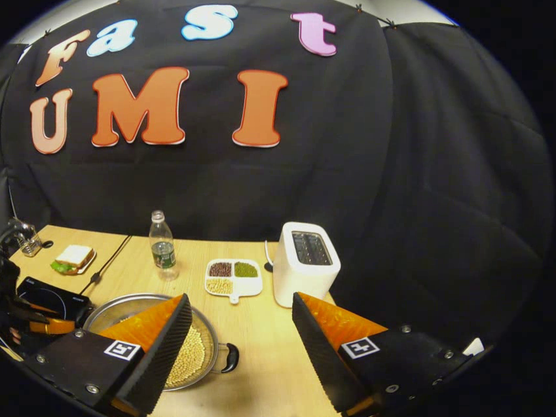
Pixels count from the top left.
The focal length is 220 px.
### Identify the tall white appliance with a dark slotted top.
It is a white toaster.

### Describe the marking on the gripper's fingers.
Each finger has a black and white square marker on it.

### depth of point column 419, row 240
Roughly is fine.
620 millimetres

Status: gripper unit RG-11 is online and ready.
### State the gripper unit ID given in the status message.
RG-11

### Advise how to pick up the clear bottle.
Grip it gently around the middle, keeping it upright.

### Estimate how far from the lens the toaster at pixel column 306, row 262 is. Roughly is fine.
403 millimetres

